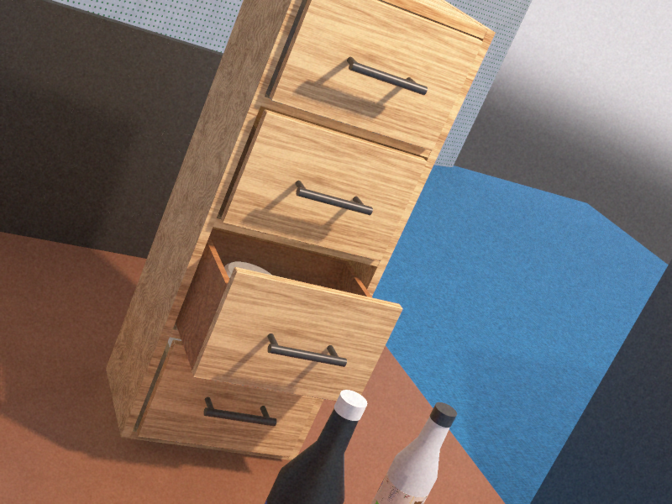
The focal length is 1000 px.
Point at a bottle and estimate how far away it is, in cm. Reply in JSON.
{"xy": [417, 462], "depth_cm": 125.9}
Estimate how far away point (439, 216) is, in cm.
539.7
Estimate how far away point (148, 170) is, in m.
1.771
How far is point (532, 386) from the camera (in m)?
3.802
